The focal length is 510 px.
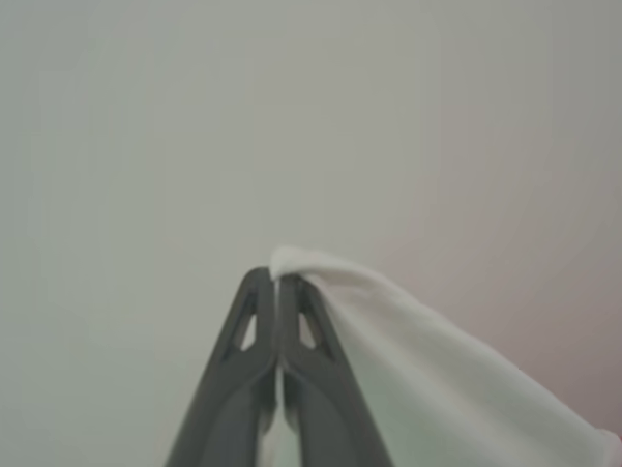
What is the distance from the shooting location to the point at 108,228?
0.27m

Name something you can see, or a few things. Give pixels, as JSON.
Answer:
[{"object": "garment", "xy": [452, 419]}]

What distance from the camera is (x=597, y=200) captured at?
12.32 inches

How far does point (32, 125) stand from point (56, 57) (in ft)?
0.12

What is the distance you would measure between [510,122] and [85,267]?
0.25 metres

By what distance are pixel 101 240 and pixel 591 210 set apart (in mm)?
286

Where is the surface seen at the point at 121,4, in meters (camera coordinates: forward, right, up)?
(0.250, -0.098, 0.118)

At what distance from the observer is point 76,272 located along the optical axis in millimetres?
272

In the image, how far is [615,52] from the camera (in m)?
0.29

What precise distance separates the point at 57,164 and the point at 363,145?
0.17 m

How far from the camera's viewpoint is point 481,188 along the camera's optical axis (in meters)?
0.30

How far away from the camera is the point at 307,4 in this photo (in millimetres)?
266

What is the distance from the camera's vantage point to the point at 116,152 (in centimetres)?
26.4

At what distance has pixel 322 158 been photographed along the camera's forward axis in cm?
28.3

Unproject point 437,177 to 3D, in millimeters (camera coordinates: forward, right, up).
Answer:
(296, 72, 32)
